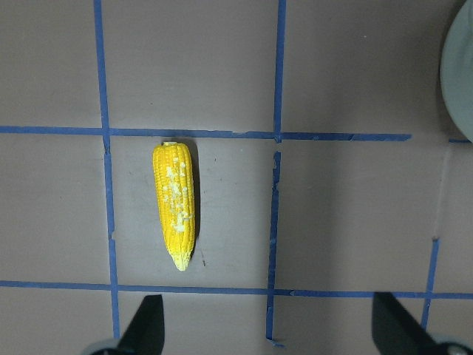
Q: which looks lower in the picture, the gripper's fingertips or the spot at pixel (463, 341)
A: the spot at pixel (463, 341)
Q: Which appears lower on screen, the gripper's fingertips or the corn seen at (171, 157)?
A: the gripper's fingertips
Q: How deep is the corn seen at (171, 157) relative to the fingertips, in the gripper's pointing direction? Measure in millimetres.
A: 283 millimetres
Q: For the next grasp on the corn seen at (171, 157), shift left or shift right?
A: left
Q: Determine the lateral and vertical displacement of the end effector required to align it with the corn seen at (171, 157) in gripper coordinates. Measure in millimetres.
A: 99 millimetres to the left and 53 millimetres up
